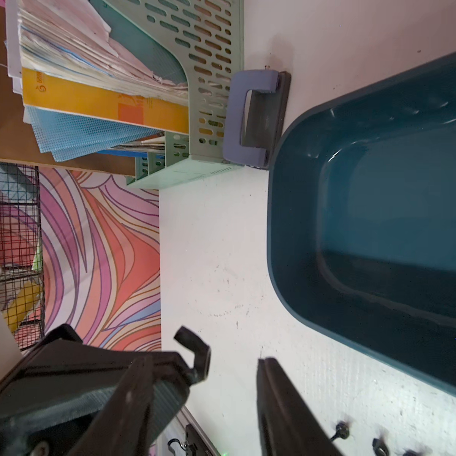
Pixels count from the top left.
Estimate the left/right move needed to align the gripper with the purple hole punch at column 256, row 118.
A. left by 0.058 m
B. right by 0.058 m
B.
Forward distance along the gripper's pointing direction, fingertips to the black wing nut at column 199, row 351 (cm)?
2.0 cm
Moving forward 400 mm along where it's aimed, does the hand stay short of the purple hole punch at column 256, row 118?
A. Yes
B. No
B.
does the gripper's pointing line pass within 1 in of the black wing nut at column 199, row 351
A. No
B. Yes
B.
